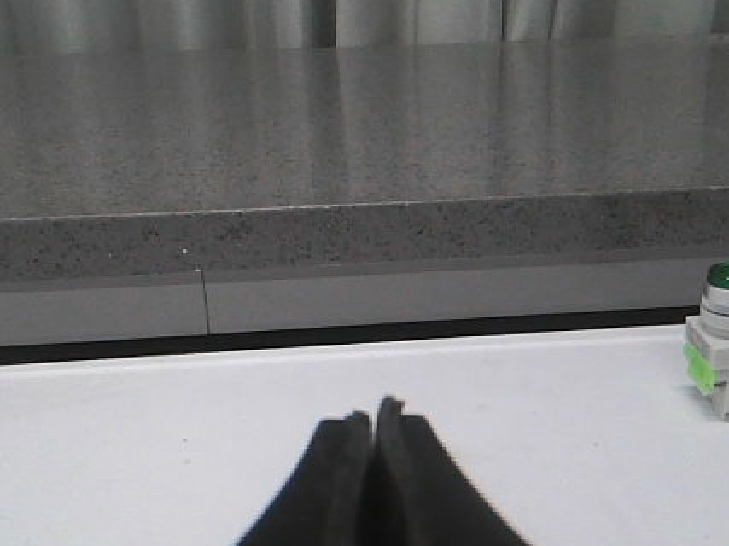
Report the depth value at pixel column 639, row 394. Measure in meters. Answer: 0.476 meters
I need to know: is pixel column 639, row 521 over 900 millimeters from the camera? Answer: No
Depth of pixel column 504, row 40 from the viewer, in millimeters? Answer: 1130 millimeters
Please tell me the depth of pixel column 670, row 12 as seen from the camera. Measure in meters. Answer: 1.168 meters
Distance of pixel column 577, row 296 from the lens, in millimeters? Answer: 543 millimeters
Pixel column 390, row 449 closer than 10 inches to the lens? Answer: Yes
